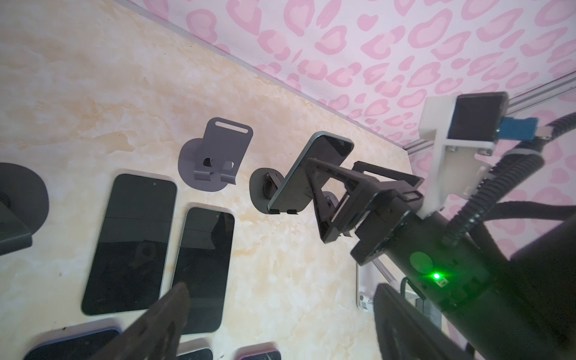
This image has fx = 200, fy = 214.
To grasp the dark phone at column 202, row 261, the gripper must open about 69 mm.
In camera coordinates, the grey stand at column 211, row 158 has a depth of 267 mm.
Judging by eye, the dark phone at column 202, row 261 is 275 mm from the camera.
